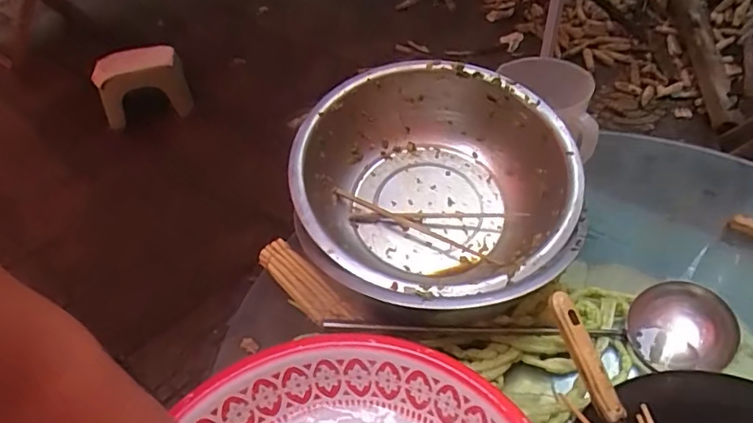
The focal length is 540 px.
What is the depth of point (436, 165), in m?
0.62
